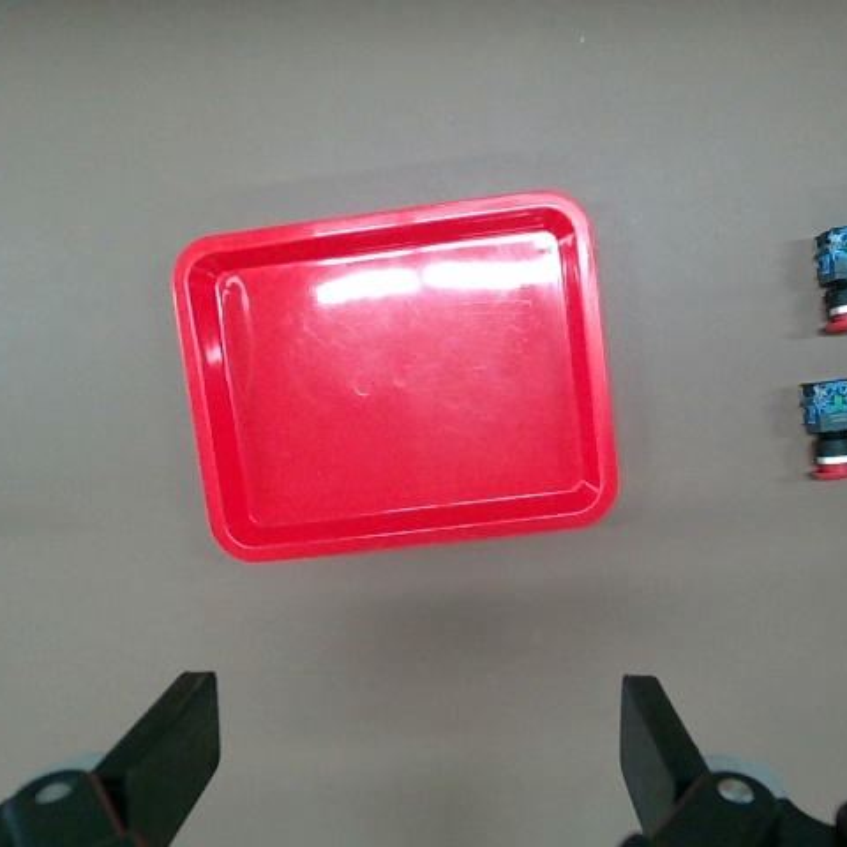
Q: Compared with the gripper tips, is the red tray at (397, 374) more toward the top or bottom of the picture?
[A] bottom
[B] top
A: B
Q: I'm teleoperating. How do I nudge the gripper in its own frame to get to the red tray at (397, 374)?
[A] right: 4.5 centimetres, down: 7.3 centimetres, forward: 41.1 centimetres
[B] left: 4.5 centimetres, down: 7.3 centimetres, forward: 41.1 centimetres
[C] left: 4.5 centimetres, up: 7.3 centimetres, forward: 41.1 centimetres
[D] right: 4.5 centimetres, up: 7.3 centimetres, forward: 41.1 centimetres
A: C
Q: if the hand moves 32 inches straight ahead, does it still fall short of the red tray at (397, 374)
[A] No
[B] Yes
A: A
